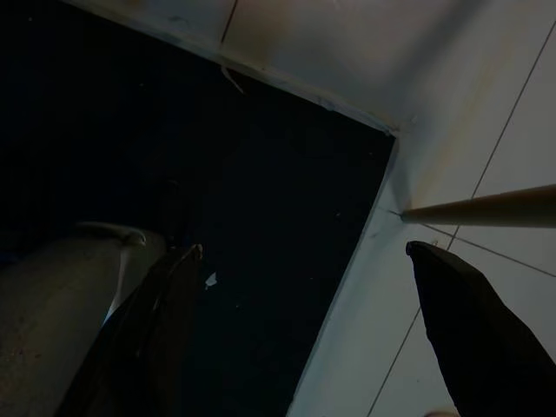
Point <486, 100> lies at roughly 25 inches from the camera.
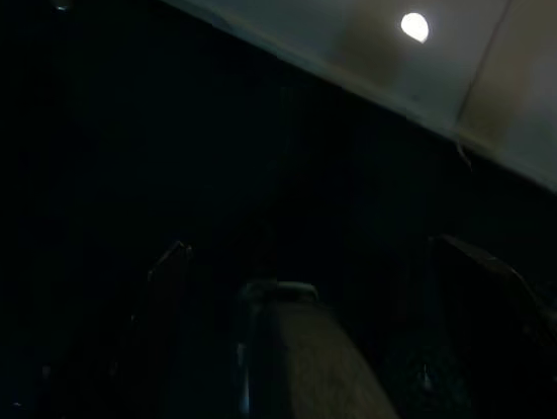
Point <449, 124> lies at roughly 28 inches from the camera.
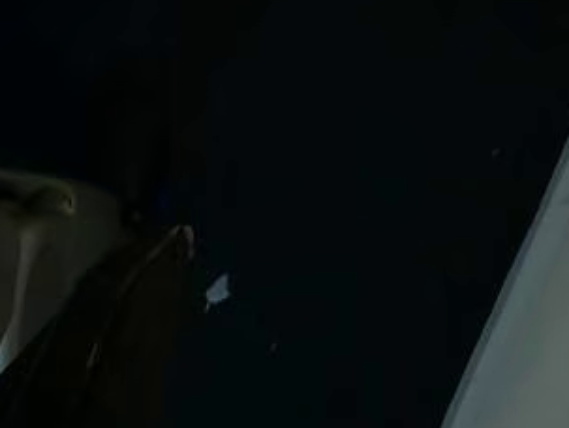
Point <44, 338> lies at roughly 3 inches from the camera.
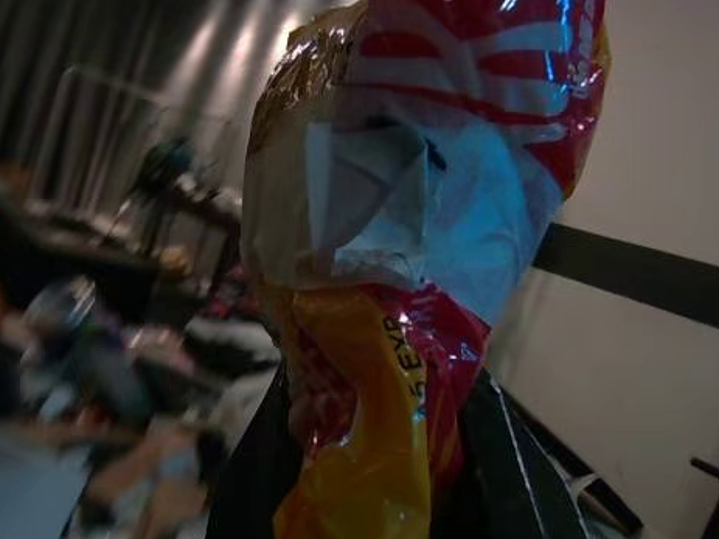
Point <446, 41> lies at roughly 3 inches from the camera.
